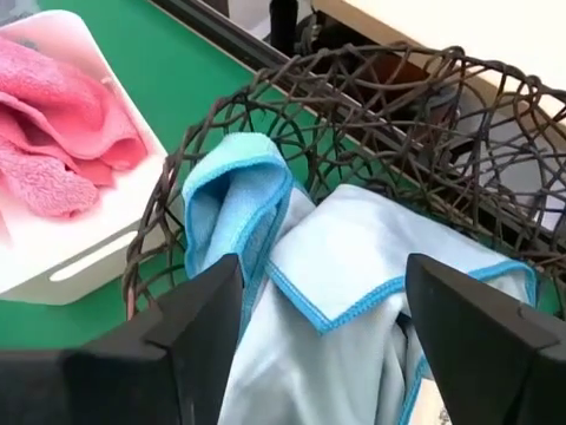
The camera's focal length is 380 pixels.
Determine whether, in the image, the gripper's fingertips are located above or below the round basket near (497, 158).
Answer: below
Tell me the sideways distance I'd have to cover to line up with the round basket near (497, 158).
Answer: right: 6.0 inches
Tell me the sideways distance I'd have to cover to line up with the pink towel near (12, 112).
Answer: left: 7.9 inches
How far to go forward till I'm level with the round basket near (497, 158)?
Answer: 7.7 inches
